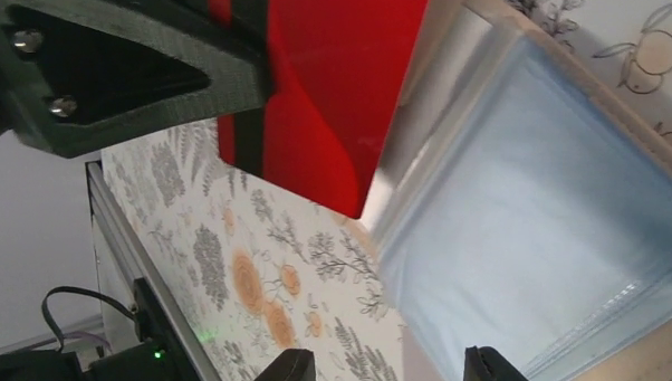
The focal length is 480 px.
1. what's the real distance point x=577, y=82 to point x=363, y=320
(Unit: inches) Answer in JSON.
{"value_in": 5.3}
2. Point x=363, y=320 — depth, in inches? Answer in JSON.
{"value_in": 8.1}
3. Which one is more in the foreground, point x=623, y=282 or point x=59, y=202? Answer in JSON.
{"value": "point x=623, y=282"}
